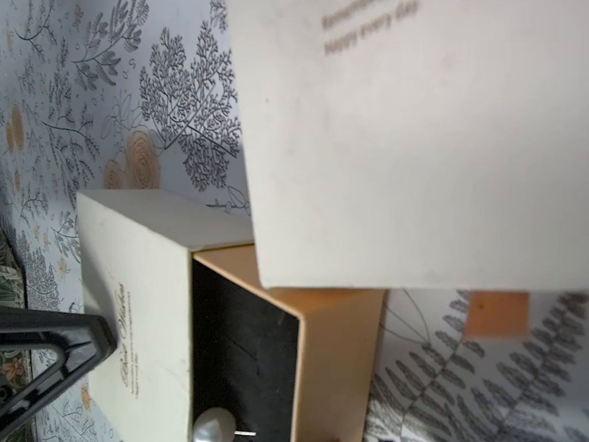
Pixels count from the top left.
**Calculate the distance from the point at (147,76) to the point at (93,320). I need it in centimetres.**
I'd say 10.6 centimetres.

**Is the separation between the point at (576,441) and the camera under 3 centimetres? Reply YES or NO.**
NO

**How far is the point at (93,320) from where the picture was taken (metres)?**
About 0.157 metres.

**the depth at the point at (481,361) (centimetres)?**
8.0 centimetres or so.

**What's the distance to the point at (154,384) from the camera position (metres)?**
Roughly 0.133 metres.

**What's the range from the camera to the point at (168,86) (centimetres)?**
Roughly 18.0 centimetres from the viewpoint.

